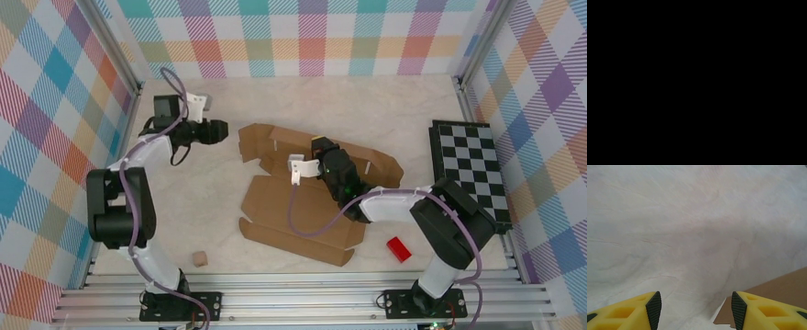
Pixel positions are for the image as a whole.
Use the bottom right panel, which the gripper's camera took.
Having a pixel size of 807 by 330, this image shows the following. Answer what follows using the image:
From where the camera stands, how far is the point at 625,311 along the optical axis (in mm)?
70

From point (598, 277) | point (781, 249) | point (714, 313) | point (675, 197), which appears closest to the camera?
point (598, 277)

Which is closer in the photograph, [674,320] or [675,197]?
[674,320]

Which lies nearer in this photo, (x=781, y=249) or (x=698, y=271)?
(x=698, y=271)

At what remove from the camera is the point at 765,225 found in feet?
1.140

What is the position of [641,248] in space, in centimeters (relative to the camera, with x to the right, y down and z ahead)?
(-8.6, 0.1, 21.9)

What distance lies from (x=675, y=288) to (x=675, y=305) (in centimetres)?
2.5

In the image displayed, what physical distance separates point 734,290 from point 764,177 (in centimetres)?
40.3

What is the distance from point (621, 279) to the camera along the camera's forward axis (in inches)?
7.54

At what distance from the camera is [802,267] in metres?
0.330

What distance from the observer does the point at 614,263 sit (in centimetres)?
19.7

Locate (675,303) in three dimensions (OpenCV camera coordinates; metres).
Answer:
(-0.030, 0.084, 0.202)

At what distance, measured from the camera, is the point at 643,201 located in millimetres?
255

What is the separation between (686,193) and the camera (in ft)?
0.984

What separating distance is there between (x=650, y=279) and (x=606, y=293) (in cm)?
5.9

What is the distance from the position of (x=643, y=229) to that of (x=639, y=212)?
3.7 cm

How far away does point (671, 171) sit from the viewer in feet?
1.022
